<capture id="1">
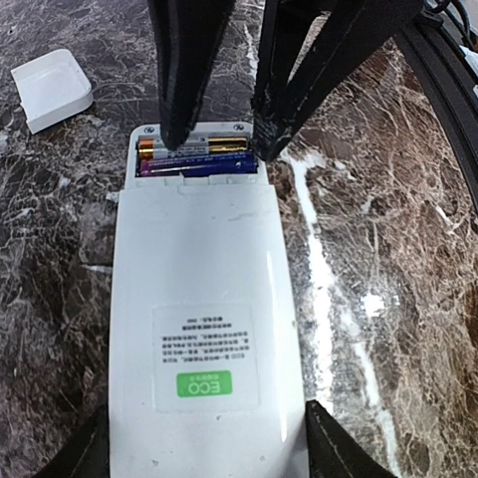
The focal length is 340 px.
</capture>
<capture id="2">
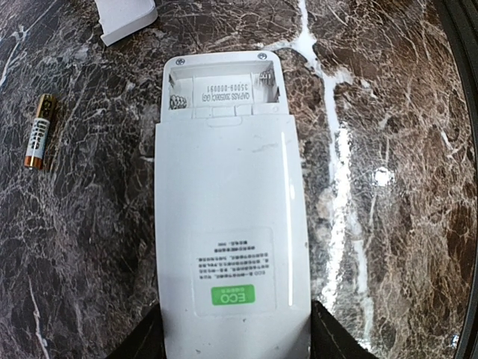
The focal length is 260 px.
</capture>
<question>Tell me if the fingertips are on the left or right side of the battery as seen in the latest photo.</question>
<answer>right</answer>
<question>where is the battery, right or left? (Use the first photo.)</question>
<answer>left</answer>
